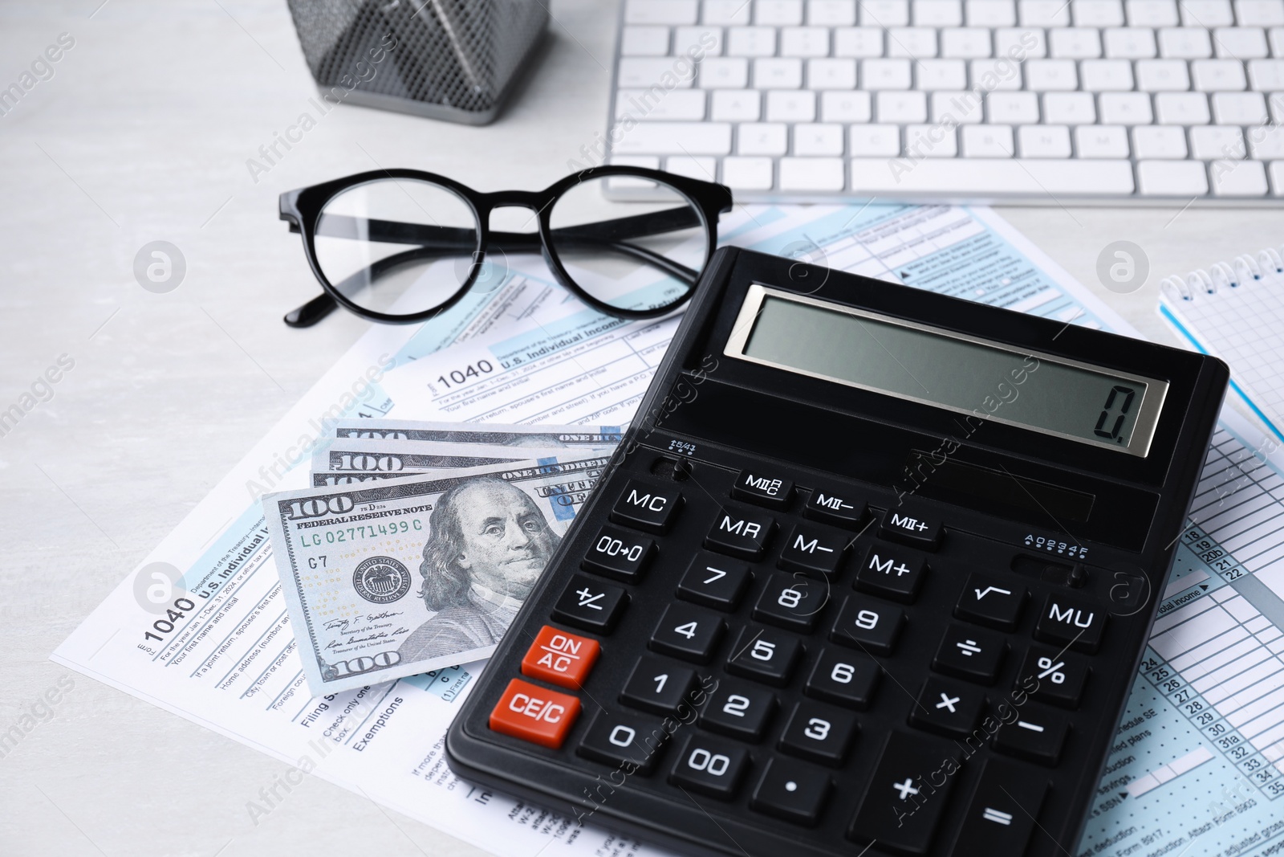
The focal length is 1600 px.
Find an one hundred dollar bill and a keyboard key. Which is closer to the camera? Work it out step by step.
One hundred dollar bill: at (417, 563), depth: about 41.2 cm
Keyboard key: at (997, 177), depth: about 49.8 cm
Depths: 41.2 < 49.8
Answer: one hundred dollar bill
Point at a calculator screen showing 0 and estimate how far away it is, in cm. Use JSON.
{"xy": [947, 368], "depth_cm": 41.5}
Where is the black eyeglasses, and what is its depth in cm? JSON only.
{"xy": [455, 239], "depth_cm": 49.3}
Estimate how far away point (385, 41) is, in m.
0.52
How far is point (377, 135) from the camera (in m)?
0.53
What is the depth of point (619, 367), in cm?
46.5
